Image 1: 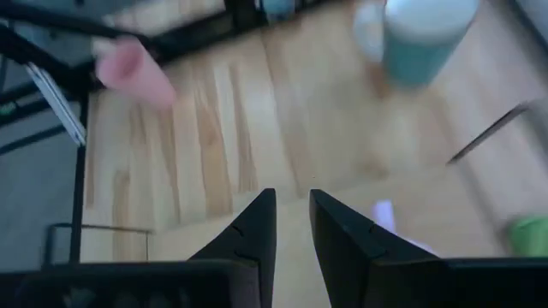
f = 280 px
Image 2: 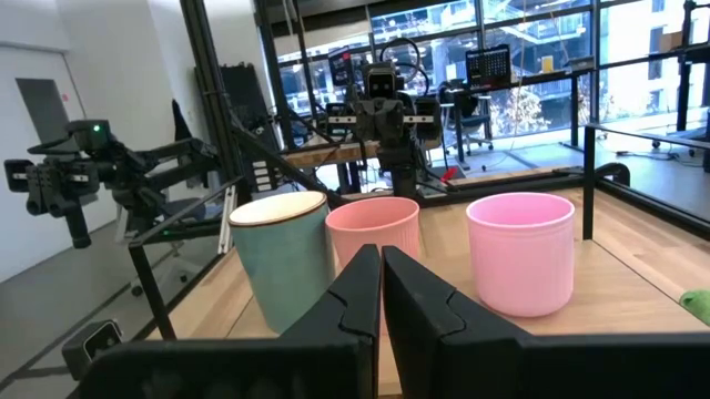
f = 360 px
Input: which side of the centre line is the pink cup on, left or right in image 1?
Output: left
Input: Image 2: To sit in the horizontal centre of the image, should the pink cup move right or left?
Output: left
